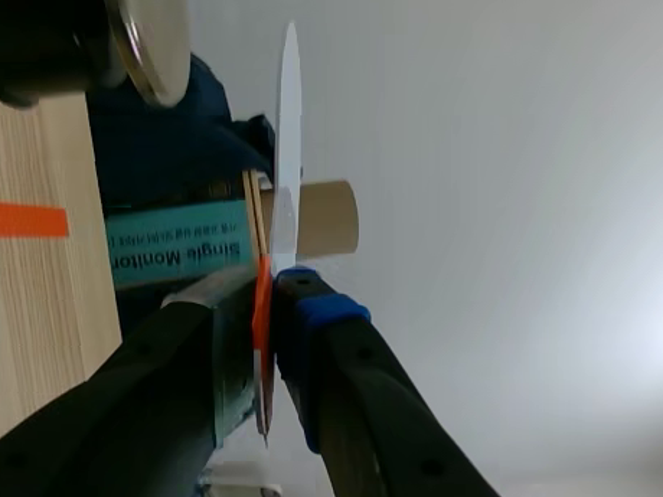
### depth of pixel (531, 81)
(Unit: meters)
0.984 meters.

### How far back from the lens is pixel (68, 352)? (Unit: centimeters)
36.4 centimeters.

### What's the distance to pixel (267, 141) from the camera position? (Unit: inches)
23.6 inches.

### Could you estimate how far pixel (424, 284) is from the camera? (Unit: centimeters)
134.5 centimeters.

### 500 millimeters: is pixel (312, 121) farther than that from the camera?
Yes.

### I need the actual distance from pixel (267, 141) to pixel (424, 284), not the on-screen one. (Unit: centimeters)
82.3 centimeters.

